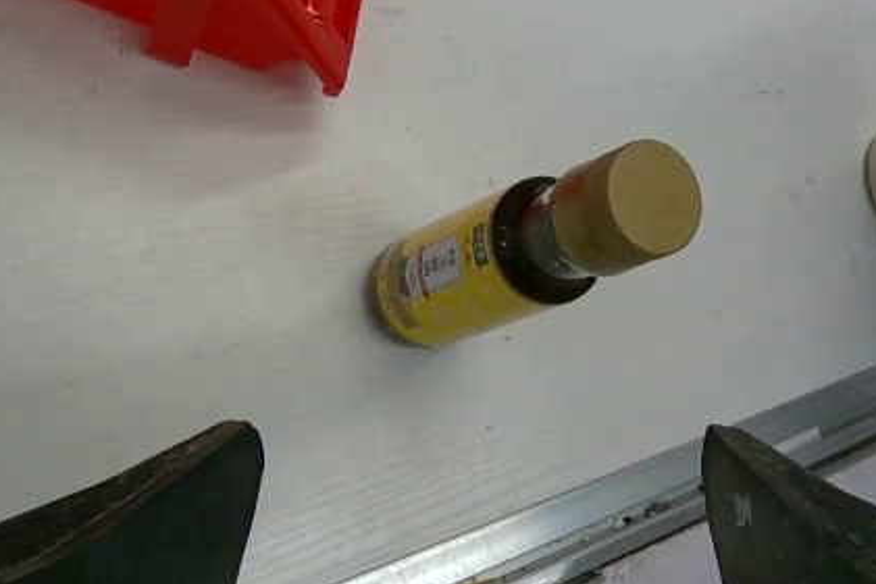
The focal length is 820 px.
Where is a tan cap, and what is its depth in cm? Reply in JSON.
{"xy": [627, 208], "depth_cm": 18.6}
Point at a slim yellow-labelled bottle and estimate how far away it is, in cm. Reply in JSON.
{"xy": [519, 254], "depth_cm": 22.0}
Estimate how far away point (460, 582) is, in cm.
32.4
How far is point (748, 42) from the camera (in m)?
0.420
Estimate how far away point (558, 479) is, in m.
0.346
